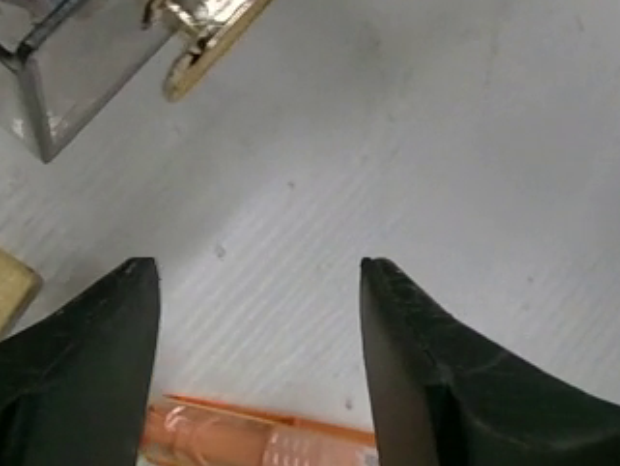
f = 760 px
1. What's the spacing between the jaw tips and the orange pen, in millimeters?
95 mm.
